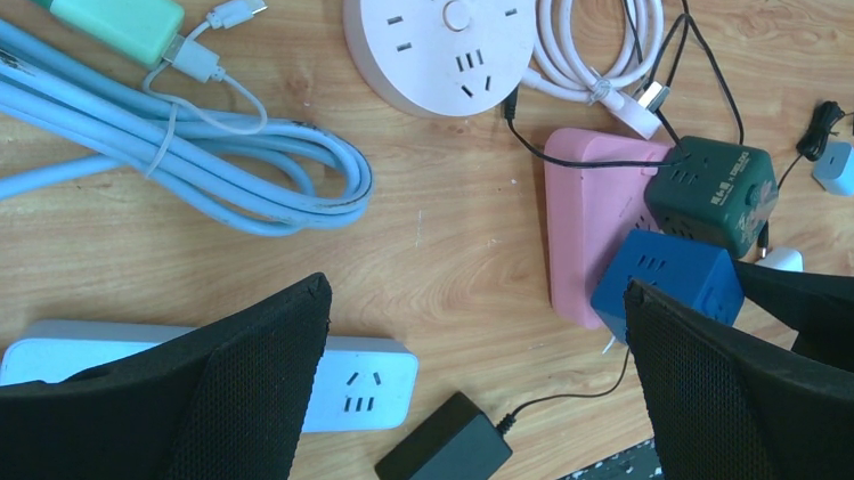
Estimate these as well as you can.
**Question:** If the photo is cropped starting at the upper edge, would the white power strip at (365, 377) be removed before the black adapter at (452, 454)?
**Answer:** yes

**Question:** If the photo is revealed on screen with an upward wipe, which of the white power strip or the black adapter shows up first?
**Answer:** the black adapter

